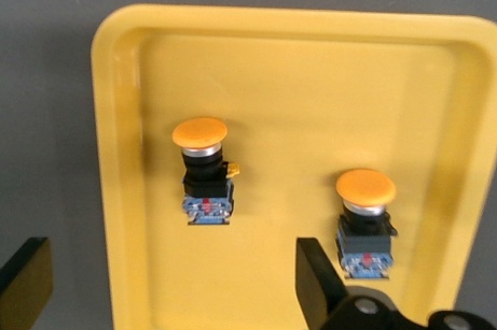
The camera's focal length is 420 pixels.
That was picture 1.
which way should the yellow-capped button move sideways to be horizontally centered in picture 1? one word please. left
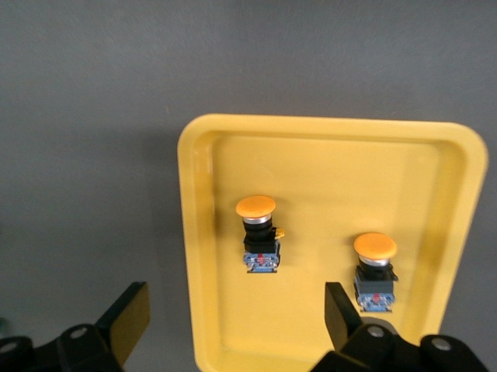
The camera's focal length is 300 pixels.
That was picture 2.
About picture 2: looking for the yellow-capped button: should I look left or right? right
